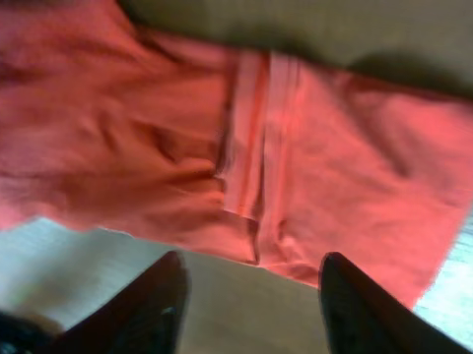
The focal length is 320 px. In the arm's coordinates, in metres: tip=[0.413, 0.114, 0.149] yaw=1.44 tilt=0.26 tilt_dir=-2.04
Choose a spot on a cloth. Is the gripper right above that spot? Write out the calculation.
Cloth: pixel (260, 158)
Going straight down, the gripper lands at: (300, 163)
Error right in the image ≈ -0.027 m
Error up in the image ≈ 0.001 m
Image right, in the arm's axes = (cos(yaw), sin(yaw)) = (cos(1.44), sin(1.44)) = (0.130, 0.991)
Image up, in the arm's axes = (-sin(yaw), cos(yaw)) = (-0.991, 0.130)
Move = error right * image right + error up * image up = -0.027 * (0.130, 0.991) + 0.001 * (-0.991, 0.130) = (-0.005, -0.027) m
New position = tip + move = (0.413, 0.114) + (-0.005, -0.027) = (0.408, 0.087) m
Distance to move = sqrt((-0.005)^2 + (-0.027)^2) = 0.027 m
Lined up (within 0.02 m)? 0.027 >= 0.02, so no
